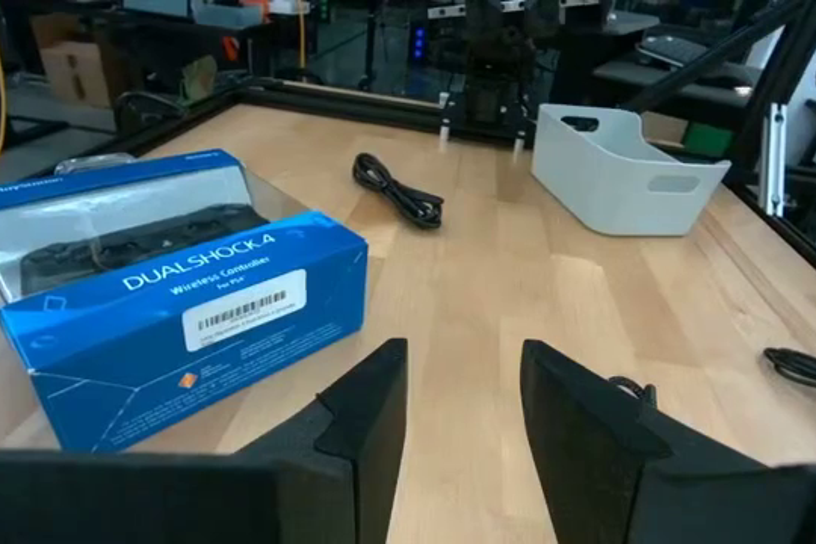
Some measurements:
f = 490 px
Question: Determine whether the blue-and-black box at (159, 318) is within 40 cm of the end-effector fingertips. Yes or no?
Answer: Yes

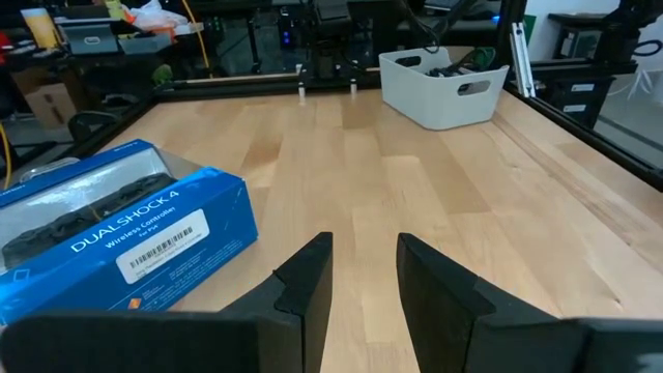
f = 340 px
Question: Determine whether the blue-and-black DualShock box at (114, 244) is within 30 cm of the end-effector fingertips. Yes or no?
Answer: Yes

